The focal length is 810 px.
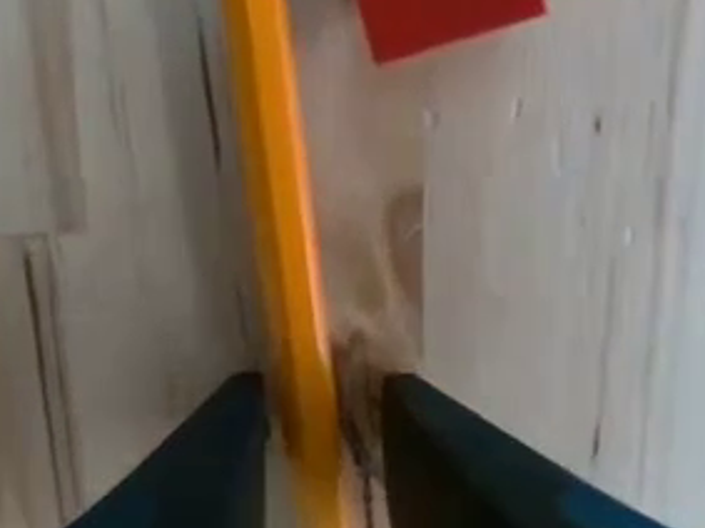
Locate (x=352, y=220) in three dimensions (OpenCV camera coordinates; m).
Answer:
(0.000, -0.005, 0.099)

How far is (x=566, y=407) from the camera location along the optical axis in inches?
4.26

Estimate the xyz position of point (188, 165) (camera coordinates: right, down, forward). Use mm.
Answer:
(-20, -12, 95)

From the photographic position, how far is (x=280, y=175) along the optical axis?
0.305 ft

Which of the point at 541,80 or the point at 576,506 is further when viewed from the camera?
the point at 541,80

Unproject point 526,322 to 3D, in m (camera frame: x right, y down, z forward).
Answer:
(0.022, 0.007, 0.105)

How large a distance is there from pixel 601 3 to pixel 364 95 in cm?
3.0

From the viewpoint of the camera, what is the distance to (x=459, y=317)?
0.104m

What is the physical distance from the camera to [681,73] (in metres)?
0.102

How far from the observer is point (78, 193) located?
94 mm

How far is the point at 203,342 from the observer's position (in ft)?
0.326

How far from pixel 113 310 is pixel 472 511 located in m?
0.049

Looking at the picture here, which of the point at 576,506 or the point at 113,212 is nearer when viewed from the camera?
the point at 576,506

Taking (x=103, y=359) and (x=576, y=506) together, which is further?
(x=103, y=359)

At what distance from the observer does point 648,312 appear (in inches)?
4.23

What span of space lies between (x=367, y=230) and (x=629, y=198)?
3.3 cm

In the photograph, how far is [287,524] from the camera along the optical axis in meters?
0.106

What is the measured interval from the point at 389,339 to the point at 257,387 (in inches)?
0.70

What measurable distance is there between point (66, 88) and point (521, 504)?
0.218 ft

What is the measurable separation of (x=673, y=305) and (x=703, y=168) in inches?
0.69

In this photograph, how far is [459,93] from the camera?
0.099 metres
